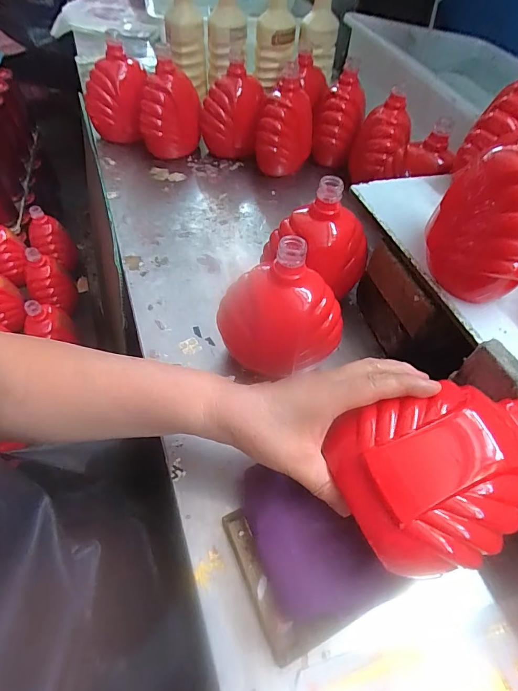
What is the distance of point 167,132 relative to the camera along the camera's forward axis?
0.702 meters

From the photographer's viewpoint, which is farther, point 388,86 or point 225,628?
point 388,86

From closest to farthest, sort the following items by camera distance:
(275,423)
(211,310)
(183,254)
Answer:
(275,423)
(211,310)
(183,254)

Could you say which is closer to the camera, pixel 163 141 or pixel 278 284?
pixel 278 284

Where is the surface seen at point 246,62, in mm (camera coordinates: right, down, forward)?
(-22, -492, 667)

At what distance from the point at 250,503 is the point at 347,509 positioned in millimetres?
79

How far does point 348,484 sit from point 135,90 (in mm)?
743

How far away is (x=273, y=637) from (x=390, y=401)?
19.5cm

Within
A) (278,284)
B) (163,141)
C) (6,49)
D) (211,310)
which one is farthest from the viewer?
(6,49)

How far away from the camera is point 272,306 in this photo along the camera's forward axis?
15.39 inches

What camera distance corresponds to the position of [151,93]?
0.672 metres

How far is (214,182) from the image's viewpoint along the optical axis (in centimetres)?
74.4

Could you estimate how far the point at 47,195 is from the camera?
5.053 feet

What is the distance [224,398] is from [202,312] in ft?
0.779

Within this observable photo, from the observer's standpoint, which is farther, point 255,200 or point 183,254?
point 255,200

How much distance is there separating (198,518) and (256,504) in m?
0.083

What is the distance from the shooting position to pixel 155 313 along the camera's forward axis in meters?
0.521

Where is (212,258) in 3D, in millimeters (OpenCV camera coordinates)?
(-72, -135, 597)

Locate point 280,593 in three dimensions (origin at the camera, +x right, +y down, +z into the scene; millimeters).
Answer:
(16, 187, 290)

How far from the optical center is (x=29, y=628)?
0.195 metres

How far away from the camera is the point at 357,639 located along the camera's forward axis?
309 millimetres

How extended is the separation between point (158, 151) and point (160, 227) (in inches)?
8.90

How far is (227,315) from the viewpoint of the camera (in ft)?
1.412
